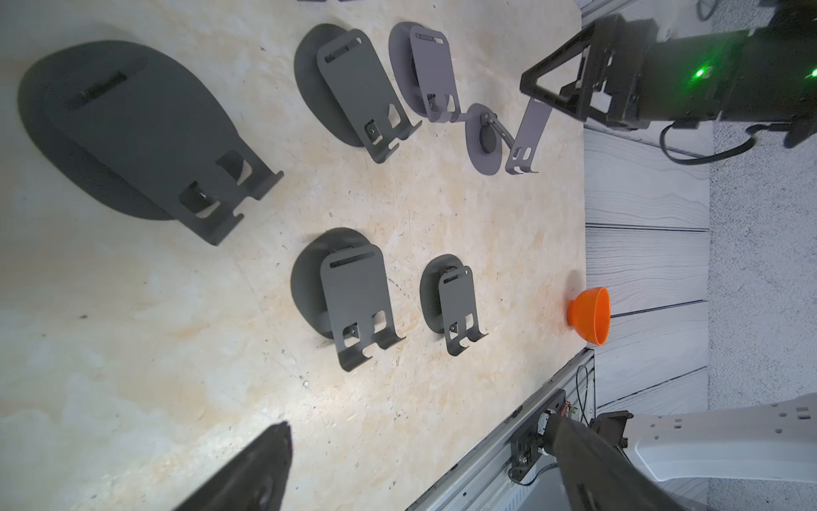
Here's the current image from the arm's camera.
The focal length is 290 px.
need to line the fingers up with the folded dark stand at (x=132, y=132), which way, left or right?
Left.
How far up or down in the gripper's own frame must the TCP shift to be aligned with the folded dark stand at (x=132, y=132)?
Up by 8.2 cm.
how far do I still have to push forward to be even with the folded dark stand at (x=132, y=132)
About 8.9 cm.
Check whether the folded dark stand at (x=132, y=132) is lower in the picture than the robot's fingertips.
No.
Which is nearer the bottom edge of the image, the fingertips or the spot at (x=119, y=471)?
The spot at (x=119, y=471).
